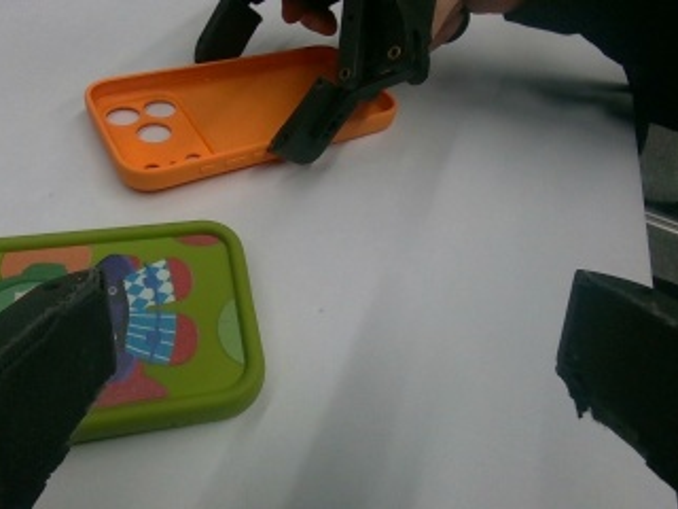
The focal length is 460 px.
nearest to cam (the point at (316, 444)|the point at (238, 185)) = point at (316, 444)
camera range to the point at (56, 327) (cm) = 6.4
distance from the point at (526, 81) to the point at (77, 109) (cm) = 27.8
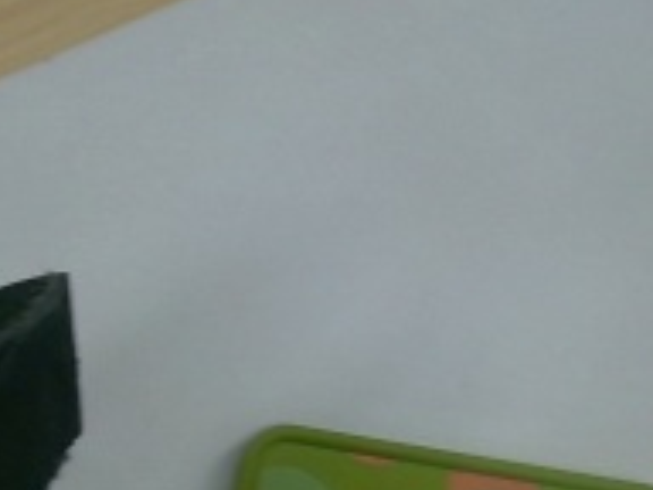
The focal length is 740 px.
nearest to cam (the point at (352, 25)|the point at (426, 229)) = point at (426, 229)
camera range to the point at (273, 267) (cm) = 29.2
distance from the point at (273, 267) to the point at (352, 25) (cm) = 17.4
